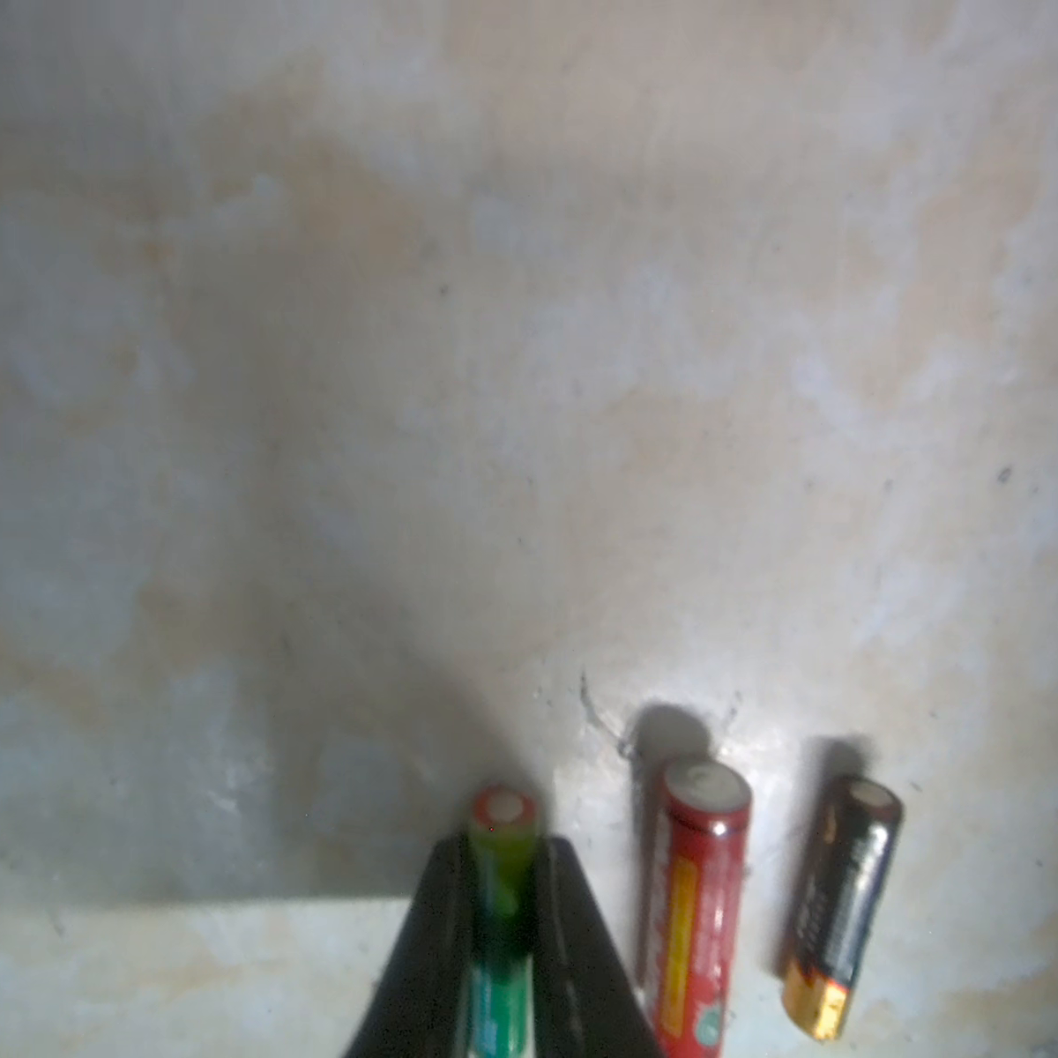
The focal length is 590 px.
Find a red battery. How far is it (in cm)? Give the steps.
Location: (706, 791)
Edges: (650, 903), (737, 913)
Size in pixels = sqrt((737 - 650)**2 + (913 - 903)**2) = 88 px
True size ~ 1.3 cm
Distance = focal length * true size / size in pixels = 590 * 1.3 / 88 = 8.7 cm
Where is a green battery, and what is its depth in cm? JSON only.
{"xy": [506, 813], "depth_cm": 8.5}
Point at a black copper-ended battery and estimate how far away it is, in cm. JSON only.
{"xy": [859, 809], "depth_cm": 9.3}
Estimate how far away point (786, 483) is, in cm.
8.6
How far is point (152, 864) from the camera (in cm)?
9.0
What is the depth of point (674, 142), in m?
0.074
